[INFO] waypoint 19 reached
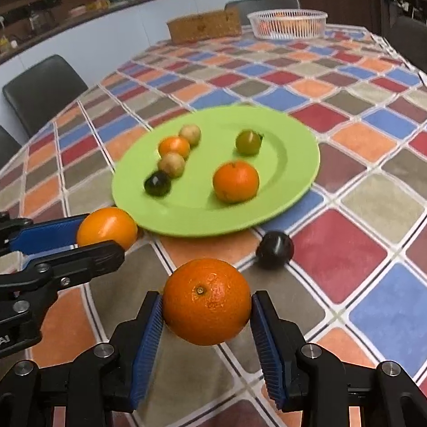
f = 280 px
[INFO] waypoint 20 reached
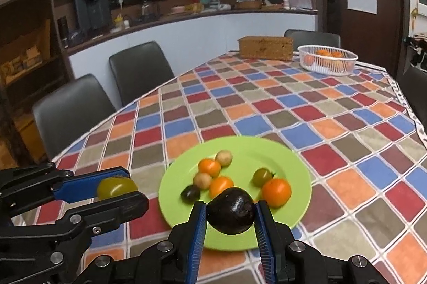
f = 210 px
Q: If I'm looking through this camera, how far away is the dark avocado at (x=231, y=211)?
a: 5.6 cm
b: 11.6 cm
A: b
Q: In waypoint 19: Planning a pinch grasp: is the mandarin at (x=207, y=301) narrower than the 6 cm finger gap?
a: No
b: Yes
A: b
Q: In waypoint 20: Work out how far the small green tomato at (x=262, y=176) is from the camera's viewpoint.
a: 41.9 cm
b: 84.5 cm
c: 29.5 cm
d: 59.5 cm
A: c
